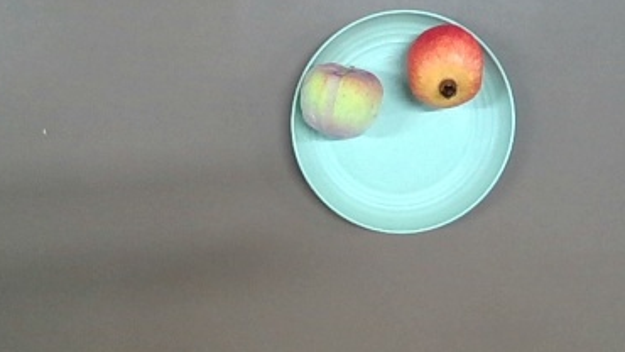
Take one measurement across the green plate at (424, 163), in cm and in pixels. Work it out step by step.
Actual span ≈ 22.8 cm
Edges: (291, 121), (514, 121)
Span in the image = 514 - 291 = 223 px
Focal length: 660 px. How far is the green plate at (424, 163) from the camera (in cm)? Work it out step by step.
Distance from the camera = focal length * actual span / span in the image = 660 * 22.8 / 223 = 67.5 cm
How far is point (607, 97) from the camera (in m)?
0.684
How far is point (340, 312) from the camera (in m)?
0.714
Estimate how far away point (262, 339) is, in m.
0.717
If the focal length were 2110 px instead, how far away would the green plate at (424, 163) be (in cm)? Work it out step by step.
Distance from the camera = focal length * actual span / span in the image = 2110 * 22.8 / 223 = 215.7 cm
